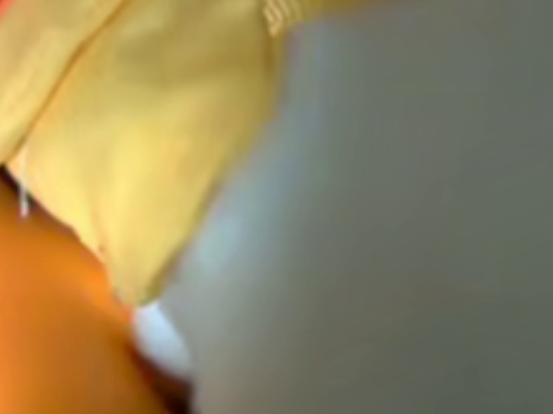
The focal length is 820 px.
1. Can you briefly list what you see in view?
Yellow cloth-like item, blurry orange area, small white object, large grey surface
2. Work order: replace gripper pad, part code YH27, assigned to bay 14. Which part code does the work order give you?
YH27
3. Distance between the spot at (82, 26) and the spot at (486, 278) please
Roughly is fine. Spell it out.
five centimetres
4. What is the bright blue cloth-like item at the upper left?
It's yellow, not blue.
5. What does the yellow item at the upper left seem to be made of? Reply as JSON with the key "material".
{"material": "fabric"}
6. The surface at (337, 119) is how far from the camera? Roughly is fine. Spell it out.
seven centimetres
